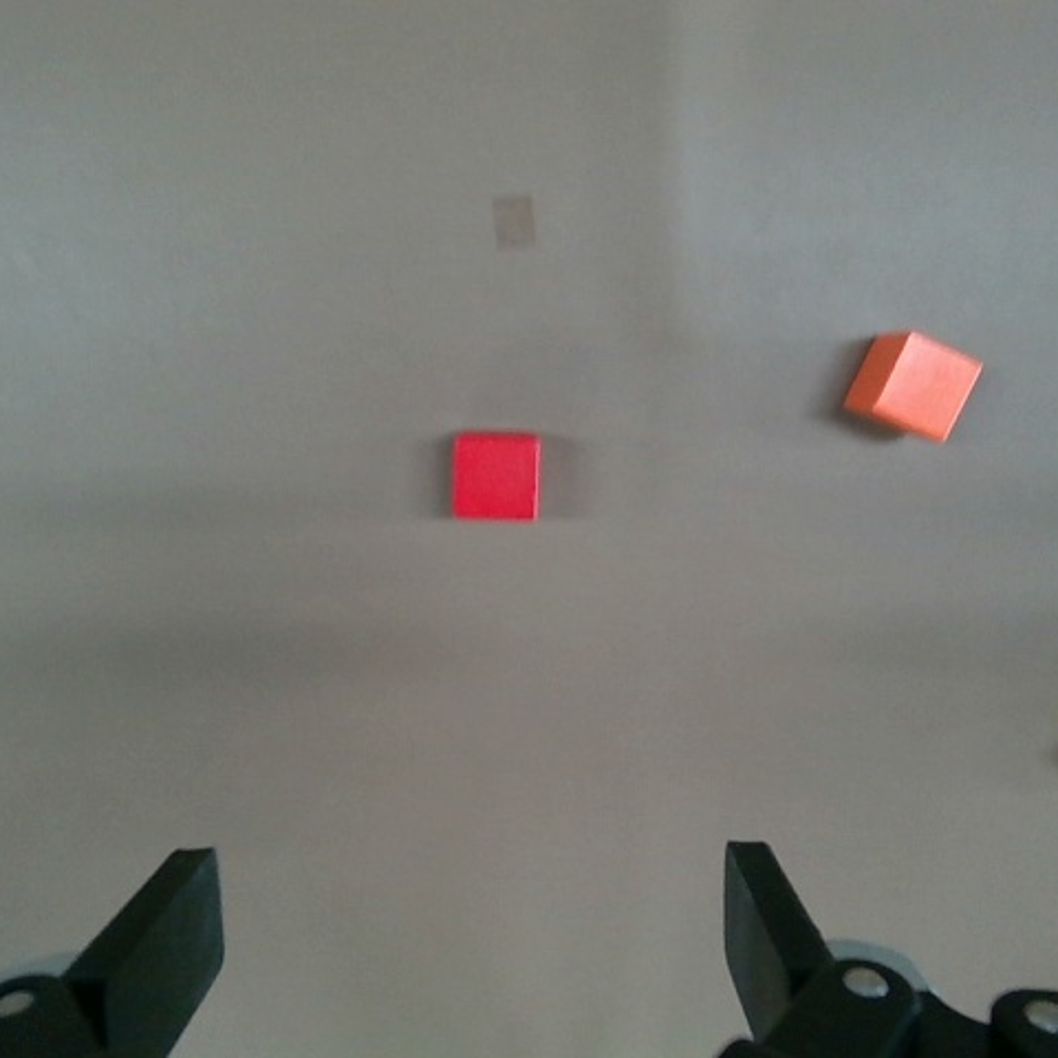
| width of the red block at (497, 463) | 5 centimeters |
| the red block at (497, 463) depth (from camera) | 49 centimeters |
